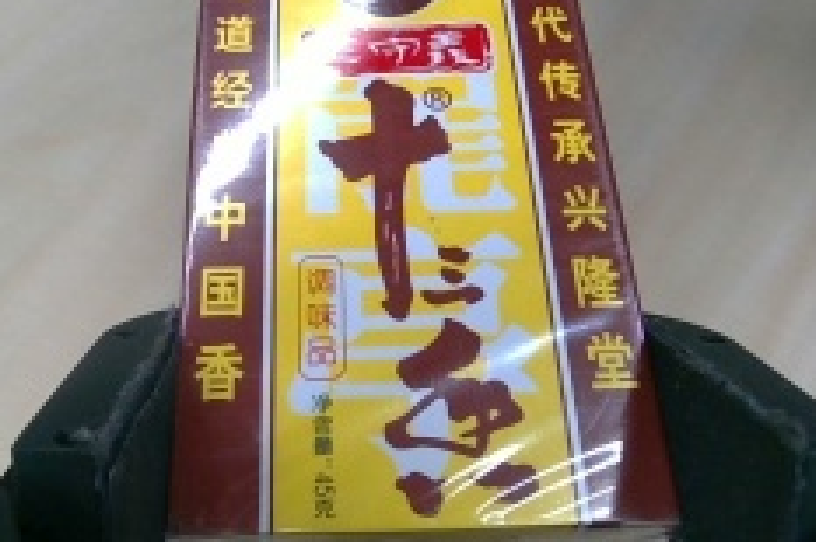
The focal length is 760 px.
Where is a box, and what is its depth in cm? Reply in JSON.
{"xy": [418, 396], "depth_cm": 7.7}
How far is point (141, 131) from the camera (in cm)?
20.2
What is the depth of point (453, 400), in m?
0.08
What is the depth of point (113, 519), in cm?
6.6
